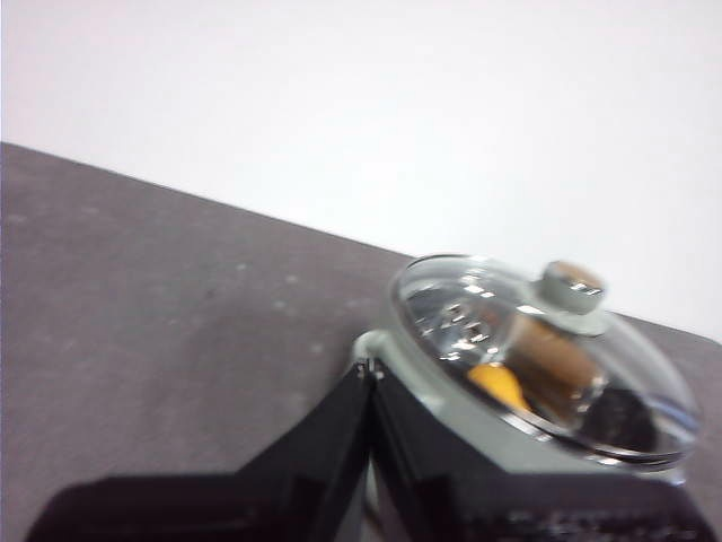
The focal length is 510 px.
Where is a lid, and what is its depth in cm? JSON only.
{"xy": [588, 369], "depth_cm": 44.3}
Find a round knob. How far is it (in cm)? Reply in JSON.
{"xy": [568, 285], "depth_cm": 36.3}
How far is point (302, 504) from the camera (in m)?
0.061
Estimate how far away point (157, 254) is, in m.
0.590
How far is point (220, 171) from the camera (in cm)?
78.3
